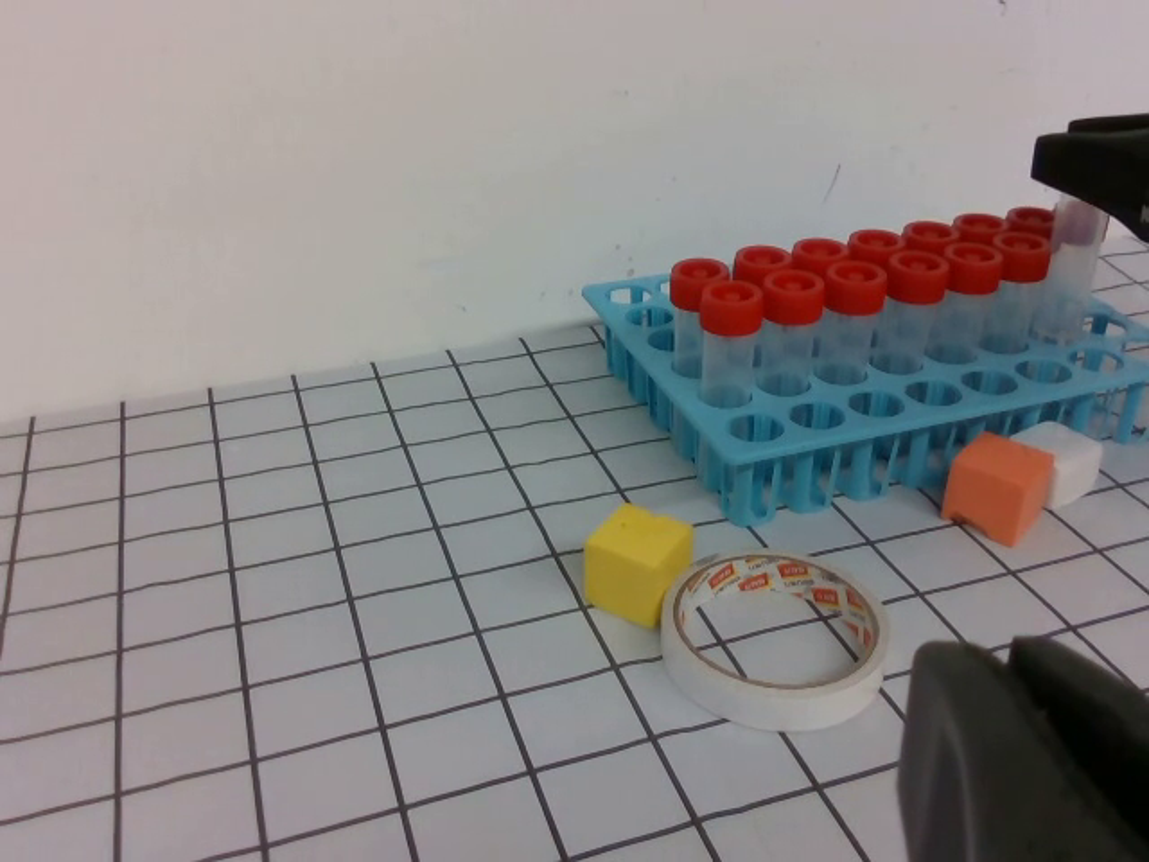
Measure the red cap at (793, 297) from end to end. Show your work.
True size: about 2.7 cm
Edges: (763, 297), (823, 297)
Apparent size = 823 - 763 = 60 px
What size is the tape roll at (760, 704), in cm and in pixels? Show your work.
True size: about 8.8 cm
Edges: (661, 626), (884, 656)
Apparent size = sqrt((884 - 661)^2 + (656 - 626)^2) = 225 px
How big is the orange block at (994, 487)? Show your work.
True size: about 4.4 cm
Edges: (951, 472), (1041, 504)
Apparent size = sqrt((1041 - 951)^2 + (504 - 472)^2) = 96 px
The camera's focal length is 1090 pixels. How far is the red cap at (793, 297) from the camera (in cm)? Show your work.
Distance from the camera = focal length * true size / apparent size = 1090 * 2.7 / 60 = 49.0 cm
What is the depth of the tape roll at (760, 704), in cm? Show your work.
Distance from the camera = focal length * true size / apparent size = 1090 * 8.8 / 225 = 42.6 cm
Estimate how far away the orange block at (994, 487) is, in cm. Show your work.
Distance from the camera = focal length * true size / apparent size = 1090 * 4.4 / 96 = 50.0 cm
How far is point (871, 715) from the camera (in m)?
0.43
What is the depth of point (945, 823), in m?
0.10
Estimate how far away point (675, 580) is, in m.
0.47
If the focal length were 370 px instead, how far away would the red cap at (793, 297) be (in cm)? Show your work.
Distance from the camera = focal length * true size / apparent size = 370 * 2.7 / 60 = 16.7 cm
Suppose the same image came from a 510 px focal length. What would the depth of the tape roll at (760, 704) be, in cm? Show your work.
Distance from the camera = focal length * true size / apparent size = 510 * 8.8 / 225 = 19.9 cm
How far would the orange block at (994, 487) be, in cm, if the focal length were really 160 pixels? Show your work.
Distance from the camera = focal length * true size / apparent size = 160 * 4.4 / 96 = 7.3 cm
